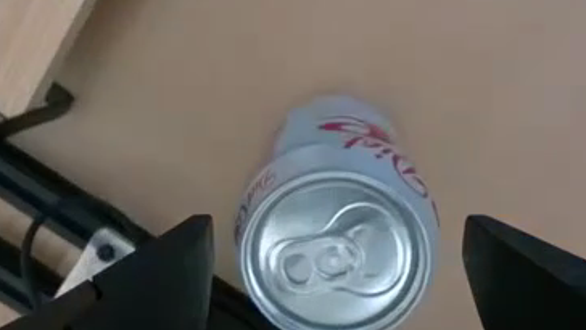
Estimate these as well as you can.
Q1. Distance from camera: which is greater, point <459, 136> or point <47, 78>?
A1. point <459, 136>

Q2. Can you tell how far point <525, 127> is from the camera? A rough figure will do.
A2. around 25 centimetres

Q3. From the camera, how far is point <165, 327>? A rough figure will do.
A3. around 8 centimetres

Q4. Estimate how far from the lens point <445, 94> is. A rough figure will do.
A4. around 25 centimetres

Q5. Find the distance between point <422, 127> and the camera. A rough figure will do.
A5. around 25 centimetres

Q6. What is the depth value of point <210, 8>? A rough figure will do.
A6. around 24 centimetres

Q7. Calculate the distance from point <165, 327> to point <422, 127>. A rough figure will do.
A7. around 20 centimetres

